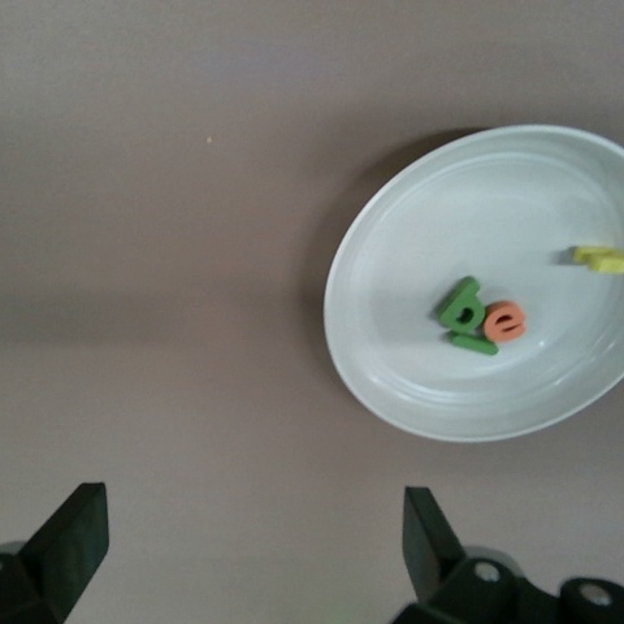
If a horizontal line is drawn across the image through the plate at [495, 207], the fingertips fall below it.
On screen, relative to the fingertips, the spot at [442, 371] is higher.
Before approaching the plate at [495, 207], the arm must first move 12.4 cm to the right and 10.5 cm up.
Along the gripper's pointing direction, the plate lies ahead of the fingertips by 12.5 cm.
